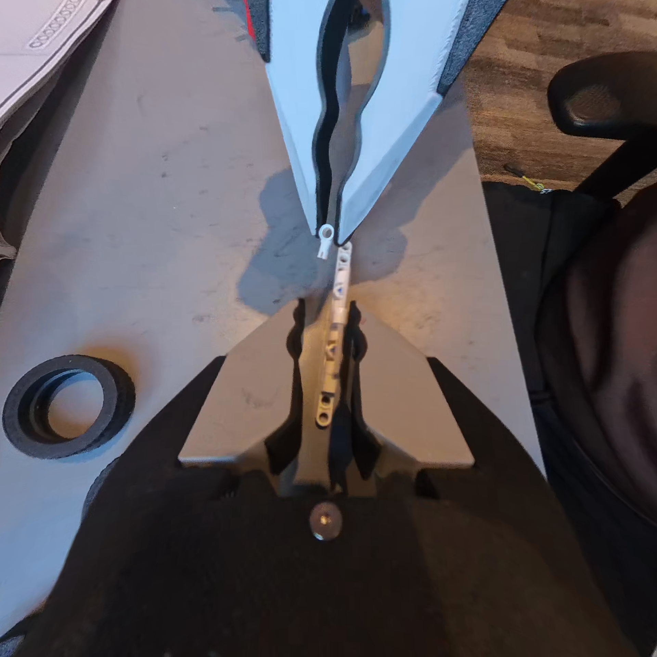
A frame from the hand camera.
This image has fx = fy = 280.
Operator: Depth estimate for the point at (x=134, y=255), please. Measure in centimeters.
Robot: 15.0 centimeters.
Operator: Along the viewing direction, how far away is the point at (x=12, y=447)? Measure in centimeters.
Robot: 12.0 centimeters.
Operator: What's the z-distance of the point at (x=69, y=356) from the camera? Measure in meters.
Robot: 0.120 meters.
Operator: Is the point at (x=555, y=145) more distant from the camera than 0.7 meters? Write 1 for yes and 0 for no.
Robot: 1
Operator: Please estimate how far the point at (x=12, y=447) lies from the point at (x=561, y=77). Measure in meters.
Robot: 0.461 meters.
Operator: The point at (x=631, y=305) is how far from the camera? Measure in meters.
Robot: 0.197 meters.
